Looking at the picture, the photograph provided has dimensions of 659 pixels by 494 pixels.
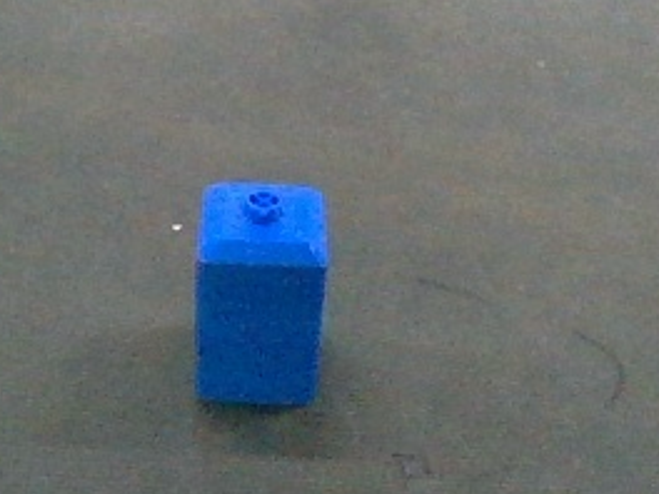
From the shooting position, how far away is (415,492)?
36.2 cm

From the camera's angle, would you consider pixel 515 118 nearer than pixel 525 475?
No

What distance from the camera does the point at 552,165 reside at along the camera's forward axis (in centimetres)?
54.6

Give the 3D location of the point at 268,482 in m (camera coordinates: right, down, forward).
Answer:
(-0.022, 0.082, 0.360)

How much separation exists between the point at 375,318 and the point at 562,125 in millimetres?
216

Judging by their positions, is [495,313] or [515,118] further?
[515,118]

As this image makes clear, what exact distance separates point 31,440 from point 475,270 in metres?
0.208

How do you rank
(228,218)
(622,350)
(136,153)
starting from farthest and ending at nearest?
(136,153)
(622,350)
(228,218)

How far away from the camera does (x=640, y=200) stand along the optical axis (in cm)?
52.4

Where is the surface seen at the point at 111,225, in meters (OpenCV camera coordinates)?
(-0.103, -0.010, 0.471)

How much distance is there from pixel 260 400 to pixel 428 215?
0.153 metres

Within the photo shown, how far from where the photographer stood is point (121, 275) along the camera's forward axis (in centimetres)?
44.2

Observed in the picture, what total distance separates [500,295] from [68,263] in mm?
192

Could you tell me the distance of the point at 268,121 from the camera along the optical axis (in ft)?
1.841

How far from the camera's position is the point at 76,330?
0.412m

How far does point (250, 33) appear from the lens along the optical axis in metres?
0.655

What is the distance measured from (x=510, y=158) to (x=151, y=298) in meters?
0.222

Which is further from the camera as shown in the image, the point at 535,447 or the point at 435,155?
the point at 435,155

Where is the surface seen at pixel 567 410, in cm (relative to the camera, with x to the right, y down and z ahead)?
(9.0, 6.2, 39.9)

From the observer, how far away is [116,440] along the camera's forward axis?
1.208 ft

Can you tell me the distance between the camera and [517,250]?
0.479 metres

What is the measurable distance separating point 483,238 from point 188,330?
0.499 ft

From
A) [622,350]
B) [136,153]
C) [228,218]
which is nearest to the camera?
[228,218]
